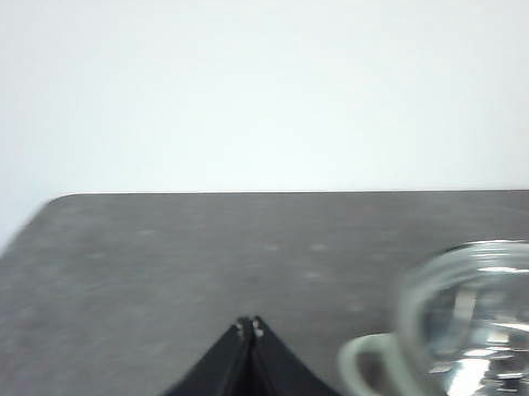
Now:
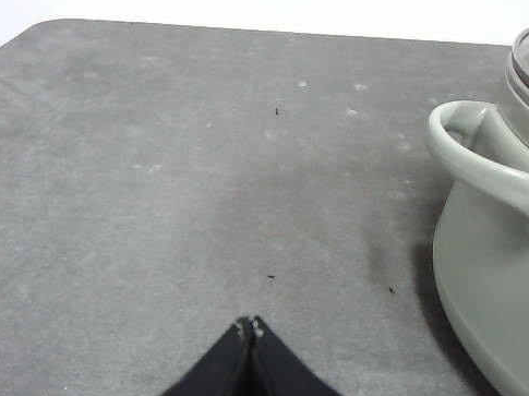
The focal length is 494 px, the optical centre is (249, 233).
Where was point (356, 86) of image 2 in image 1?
[314, 247]
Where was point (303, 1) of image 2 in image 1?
[268, 168]
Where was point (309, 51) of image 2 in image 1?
[275, 212]
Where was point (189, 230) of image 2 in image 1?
out of view
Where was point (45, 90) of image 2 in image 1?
[60, 275]
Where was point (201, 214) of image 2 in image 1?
hidden
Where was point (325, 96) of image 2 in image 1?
[289, 260]
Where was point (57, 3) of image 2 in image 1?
[64, 184]
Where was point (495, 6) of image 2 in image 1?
[426, 159]
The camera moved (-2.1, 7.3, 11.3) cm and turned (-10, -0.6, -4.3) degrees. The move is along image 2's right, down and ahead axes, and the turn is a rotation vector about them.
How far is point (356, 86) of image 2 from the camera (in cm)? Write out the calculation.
Match in image 1: (314, 247)
Lens distortion: small
Corrected for the turn = (314, 247) rotated by (10, 0.6, 4.3) degrees = (322, 165)
Shift in y = 165 − 86 = 79 px
Pixels from centre = 165 − 233 = -68 px
Depth = (focal length × move down − pixels from centre × move ahead) / shift = (494 × 7.3 − (-68) × 11.3) / 79 = (3606.2 − (-768.4)) / 79 = 4374.6 / 79 = 55.4 cm
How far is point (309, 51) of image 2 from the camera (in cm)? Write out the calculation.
Match in image 1: (275, 212)
Lens distortion: small
Corrected for the turn = (275, 212) rotated by (10, 0.6, 4.3) degrees = (286, 126)
Shift in y = 126 − 51 = 75 px
Pixels from centre = 126 − 233 = -107 px
Depth = (focal length × move down − pixels from centre × move ahead) / shift = (494 × 7.3 − (-107) × 11.3) / 75 = (3606.2 − (-1209.1)) / 75 = 4815.3 / 75 = 64.2 cm
